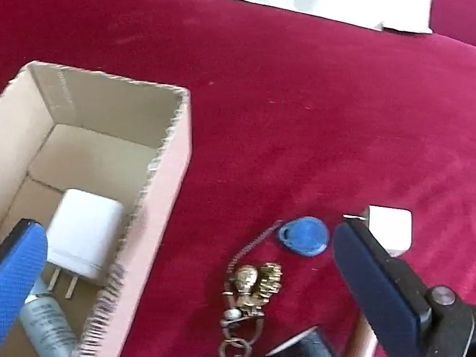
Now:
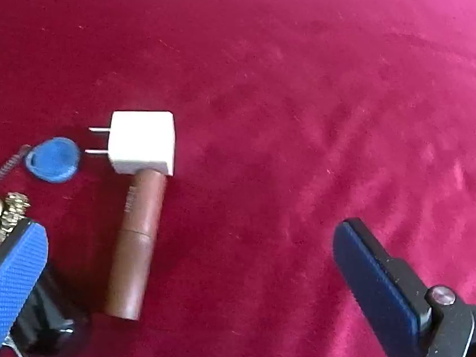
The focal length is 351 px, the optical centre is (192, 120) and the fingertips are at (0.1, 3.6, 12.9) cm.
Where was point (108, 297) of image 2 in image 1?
[351, 348]
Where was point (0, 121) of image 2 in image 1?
[241, 188]
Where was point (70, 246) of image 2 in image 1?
[317, 310]
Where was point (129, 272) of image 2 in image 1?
[371, 331]
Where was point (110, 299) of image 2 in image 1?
[352, 351]
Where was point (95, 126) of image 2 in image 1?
[347, 213]
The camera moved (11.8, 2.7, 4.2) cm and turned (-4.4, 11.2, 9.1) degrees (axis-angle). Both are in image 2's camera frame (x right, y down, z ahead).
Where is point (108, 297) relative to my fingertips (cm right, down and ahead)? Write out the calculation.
In image 1: (351, 348)
Lens distortion: too large to triangulate
Depth ≈ 14.0 cm
Right of the camera ≈ -3.8 cm
Down from the camera ≈ 7.9 cm
From the fingertips = (right, down, depth) − fingertips = (-3.8, 7.9, 14.0) − (0.1, 3.6, 12.9) = (-3.9, 4.3, 1.1) cm
Between the fingers? no
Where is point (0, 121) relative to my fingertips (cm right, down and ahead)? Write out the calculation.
In image 1: (241, 188)
Lens distortion: too large to triangulate
Depth ≈ 20.0 cm
Right of the camera ≈ -12.3 cm
Down from the camera ≈ 0.0 cm
From the fingertips = (right, down, depth) − fingertips = (-12.3, 0.0, 20.0) − (0.1, 3.6, 12.9) = (-12.4, -3.6, 7.1) cm
Between the fingers? no
